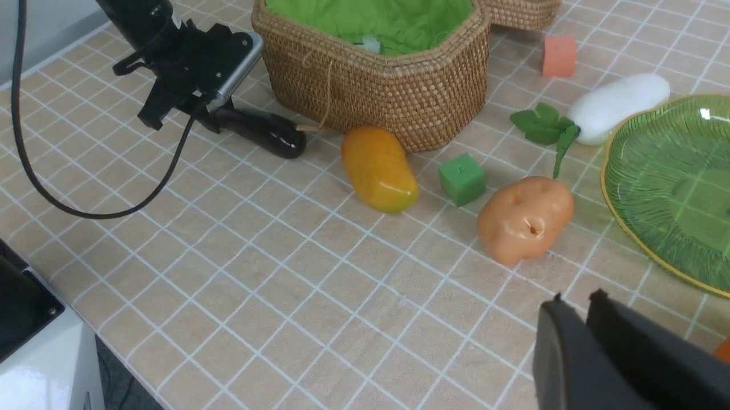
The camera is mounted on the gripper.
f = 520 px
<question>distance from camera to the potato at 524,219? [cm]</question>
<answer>Around 45.2 cm.</answer>
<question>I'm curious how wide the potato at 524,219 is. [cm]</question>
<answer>I'd say 9.0 cm.</answer>
